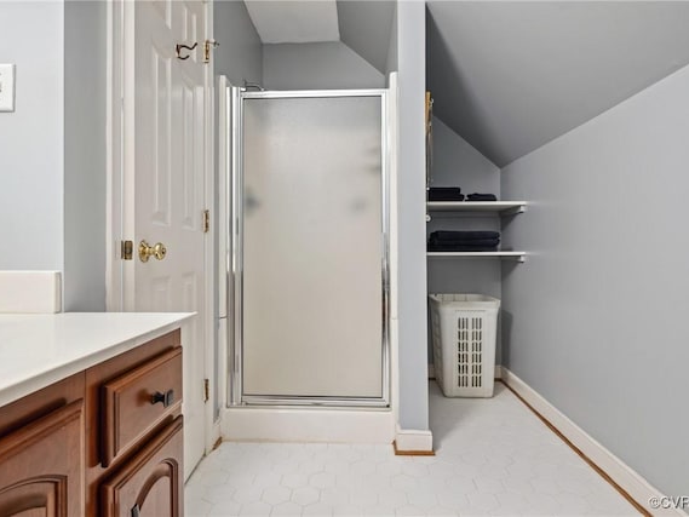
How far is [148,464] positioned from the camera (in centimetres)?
77

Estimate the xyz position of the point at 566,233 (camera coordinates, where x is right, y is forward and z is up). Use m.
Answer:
(1.10, 2.08, 0.13)

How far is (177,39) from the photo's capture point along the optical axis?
5.22ft

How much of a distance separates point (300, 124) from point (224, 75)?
19.1 inches

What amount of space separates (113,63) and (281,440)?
173 cm

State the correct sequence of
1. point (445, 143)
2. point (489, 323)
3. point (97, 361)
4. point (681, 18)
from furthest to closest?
point (445, 143), point (489, 323), point (681, 18), point (97, 361)

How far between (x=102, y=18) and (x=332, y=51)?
2135 millimetres

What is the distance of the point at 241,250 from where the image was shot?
2.08 metres

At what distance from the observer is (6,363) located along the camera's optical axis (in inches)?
20.9

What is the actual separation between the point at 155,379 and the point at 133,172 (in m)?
0.71

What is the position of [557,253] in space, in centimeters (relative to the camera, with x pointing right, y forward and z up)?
(111, 217, 3)

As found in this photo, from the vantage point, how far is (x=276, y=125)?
208cm

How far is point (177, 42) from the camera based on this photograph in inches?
62.5

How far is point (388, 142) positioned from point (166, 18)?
1057mm

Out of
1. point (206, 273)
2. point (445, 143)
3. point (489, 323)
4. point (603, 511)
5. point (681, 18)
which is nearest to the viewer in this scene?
point (681, 18)

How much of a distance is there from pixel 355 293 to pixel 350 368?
375mm

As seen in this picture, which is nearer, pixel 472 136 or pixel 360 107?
pixel 360 107

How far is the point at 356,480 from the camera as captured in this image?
5.58 feet

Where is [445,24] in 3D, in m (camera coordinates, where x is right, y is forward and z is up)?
(0.49, 2.03, 1.14)

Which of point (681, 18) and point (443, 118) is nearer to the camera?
point (681, 18)

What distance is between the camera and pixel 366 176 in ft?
6.72

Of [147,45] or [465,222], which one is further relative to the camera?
[465,222]

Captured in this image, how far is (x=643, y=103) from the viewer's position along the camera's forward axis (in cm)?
151
